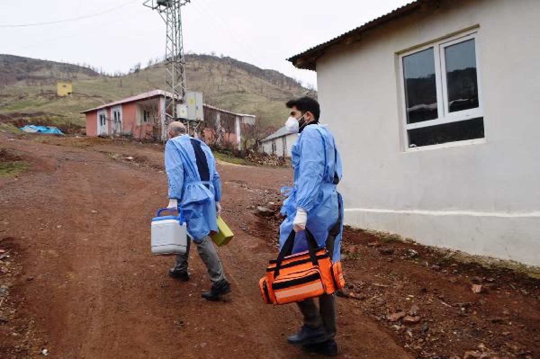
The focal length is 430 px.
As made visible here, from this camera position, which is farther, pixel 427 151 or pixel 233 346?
pixel 427 151

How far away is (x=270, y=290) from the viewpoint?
3312mm

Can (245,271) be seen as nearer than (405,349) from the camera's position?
No

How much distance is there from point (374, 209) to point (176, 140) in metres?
3.81

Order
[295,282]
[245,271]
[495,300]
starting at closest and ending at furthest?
[295,282]
[495,300]
[245,271]

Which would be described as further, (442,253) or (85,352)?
(442,253)

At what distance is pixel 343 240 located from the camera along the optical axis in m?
6.96

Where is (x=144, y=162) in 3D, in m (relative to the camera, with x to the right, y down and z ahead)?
(-4.63, -0.62, 15.77)

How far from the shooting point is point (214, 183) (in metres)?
4.93

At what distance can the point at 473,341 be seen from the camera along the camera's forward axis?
373 centimetres

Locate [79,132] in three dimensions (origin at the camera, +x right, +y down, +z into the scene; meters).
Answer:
(-15.58, -3.82, 35.09)

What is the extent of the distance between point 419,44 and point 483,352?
4.45 meters

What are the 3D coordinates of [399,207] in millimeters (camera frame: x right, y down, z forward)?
(2023, 433, 6695)

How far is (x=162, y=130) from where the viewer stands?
2766 centimetres

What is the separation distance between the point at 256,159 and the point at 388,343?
844 inches

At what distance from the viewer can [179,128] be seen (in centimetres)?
486

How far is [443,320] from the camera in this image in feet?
13.5

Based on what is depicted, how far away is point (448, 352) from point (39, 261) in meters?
4.58

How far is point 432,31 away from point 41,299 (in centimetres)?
598

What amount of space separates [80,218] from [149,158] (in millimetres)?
9645

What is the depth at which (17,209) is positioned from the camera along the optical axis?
7152mm

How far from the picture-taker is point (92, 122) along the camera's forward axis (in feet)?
125

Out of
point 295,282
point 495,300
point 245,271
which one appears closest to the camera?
point 295,282
